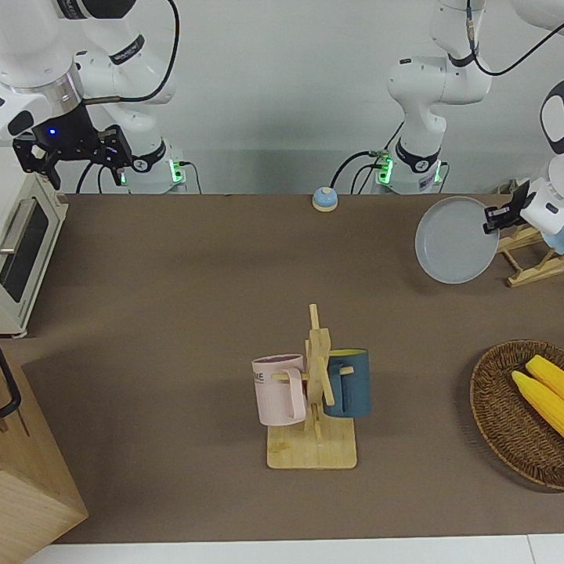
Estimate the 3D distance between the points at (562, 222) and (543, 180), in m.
0.07
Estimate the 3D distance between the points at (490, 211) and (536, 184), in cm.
11.4
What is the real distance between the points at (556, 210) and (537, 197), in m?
0.04
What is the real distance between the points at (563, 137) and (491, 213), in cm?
19.7
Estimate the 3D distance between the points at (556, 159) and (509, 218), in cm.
16.0
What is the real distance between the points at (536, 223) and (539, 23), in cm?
33.4
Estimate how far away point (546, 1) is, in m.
0.75
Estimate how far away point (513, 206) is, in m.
0.85
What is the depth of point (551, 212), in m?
0.77
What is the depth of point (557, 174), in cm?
74.6
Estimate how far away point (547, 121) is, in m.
0.74
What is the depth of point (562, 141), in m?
0.71
